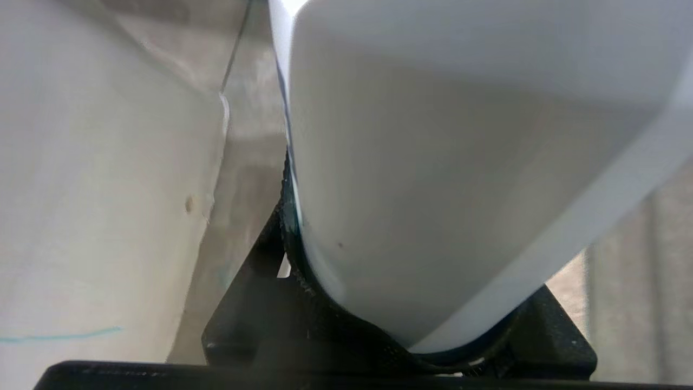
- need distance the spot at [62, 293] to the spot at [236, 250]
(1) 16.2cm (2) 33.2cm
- 1
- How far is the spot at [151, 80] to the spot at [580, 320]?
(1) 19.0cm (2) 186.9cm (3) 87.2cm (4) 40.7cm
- 4
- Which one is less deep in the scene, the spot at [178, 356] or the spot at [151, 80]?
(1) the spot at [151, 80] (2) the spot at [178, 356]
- 1
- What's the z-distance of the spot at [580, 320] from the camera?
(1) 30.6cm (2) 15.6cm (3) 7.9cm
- 1
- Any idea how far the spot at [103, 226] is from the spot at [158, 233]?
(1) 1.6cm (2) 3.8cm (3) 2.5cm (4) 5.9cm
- 4
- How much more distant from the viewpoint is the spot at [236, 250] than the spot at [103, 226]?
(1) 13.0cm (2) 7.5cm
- 1
